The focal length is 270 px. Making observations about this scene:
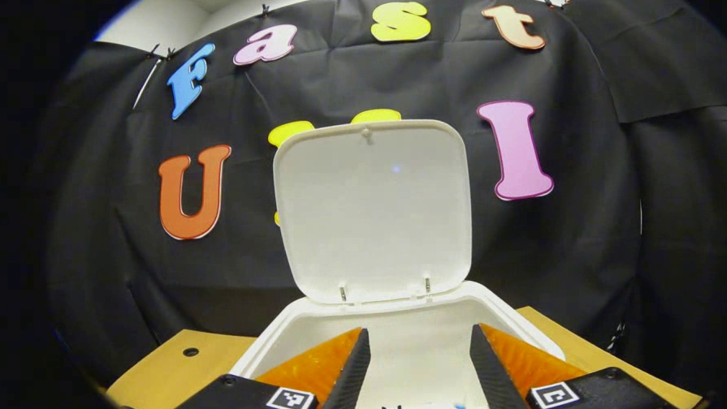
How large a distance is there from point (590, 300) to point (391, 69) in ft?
3.106

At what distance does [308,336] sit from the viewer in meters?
0.228

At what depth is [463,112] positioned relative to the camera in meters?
0.586

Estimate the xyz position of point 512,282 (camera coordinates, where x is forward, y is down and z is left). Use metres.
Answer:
(0.559, 0.228, -0.376)

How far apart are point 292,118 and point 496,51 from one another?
626 millimetres

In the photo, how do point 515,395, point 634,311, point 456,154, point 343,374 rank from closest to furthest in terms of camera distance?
point 515,395 < point 343,374 < point 456,154 < point 634,311

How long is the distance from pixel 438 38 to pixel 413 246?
29.89 inches

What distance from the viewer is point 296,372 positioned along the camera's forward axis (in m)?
0.087

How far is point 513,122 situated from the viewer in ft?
1.796

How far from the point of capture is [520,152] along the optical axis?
0.540 metres

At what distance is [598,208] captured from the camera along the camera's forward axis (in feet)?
1.615

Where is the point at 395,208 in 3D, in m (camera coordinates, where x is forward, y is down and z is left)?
(0.240, 0.004, -0.029)

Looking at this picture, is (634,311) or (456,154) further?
(634,311)

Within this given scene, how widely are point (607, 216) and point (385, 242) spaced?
683 millimetres

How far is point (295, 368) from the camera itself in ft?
0.300

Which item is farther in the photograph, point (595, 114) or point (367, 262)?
point (595, 114)

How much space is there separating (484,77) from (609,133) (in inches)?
17.00

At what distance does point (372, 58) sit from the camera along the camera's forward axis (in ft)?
2.116

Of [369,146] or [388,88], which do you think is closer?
[369,146]

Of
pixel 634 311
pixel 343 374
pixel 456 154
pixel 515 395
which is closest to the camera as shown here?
pixel 515 395

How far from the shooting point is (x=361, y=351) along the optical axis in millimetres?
116

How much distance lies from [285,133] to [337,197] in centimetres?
47.0

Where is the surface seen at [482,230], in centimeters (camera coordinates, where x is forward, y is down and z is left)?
(56.3, 6.9, -28.0)
